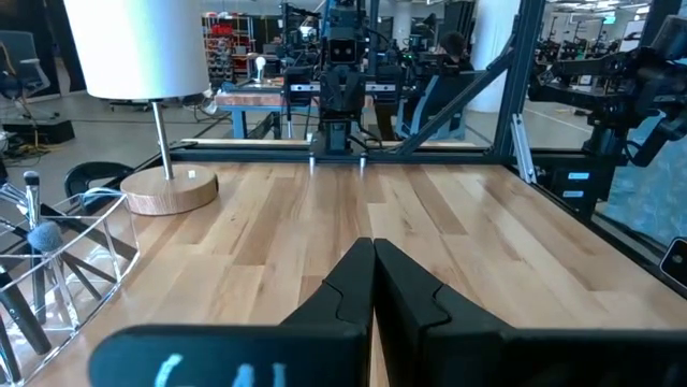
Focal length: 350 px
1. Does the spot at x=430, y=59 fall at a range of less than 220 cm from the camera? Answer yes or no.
yes
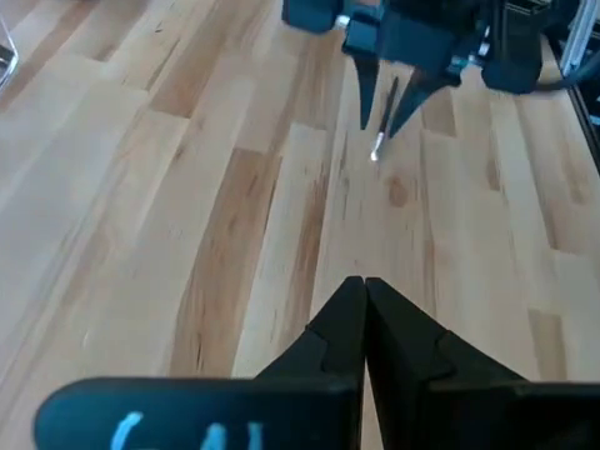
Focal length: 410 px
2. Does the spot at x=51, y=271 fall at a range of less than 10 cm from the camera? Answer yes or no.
no
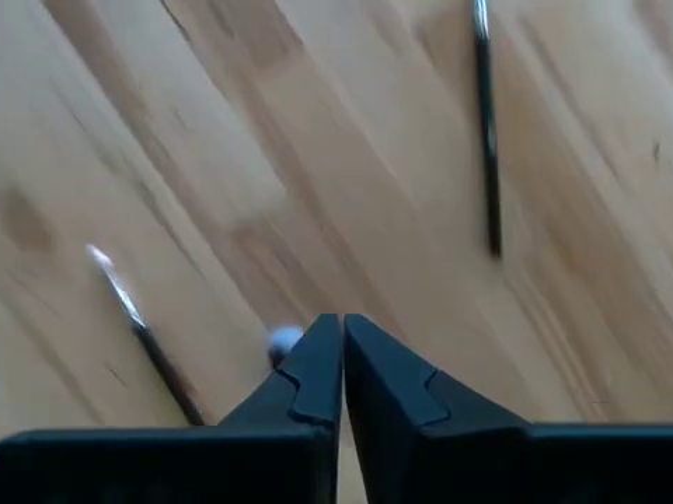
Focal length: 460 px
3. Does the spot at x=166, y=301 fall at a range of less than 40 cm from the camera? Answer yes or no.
yes
